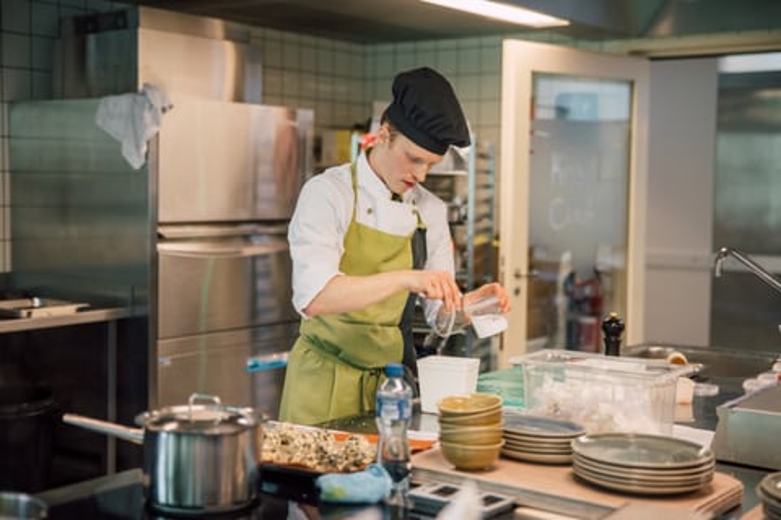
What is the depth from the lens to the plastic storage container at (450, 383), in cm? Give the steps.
Edges: (418, 383), (477, 383)
True size parallel to the image plane ≈ 14.5 cm
Size in the image = 477 − 418 = 59 px
Focal length ≈ 1090 px
Depth = focal length × true size / size in the image = 1090 × 14.5 / 59 = 267.9 cm
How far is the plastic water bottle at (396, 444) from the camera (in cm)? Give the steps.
Edges: (394, 363), (394, 506)
True size parallel to the image plane ≈ 27.4 cm
Size in the image = 506 − 363 = 143 px
Depth = focal length × true size / size in the image = 1090 × 27.4 / 143 = 208.9 cm
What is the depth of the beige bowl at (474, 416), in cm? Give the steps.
Edges: (438, 421), (502, 416)
True size parallel to the image plane ≈ 12.7 cm
Size in the image = √((502 − 438)² + (421 − 416)²) = 64 px
Depth = focal length × true size / size in the image = 1090 × 12.7 / 64 = 216.3 cm
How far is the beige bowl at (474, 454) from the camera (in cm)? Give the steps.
Edges: (440, 450), (501, 450)
True size parallel to the image plane ≈ 11.9 cm
Size in the image = 501 − 440 = 61 px
Depth = focal length × true size / size in the image = 1090 × 11.9 / 61 = 212.6 cm
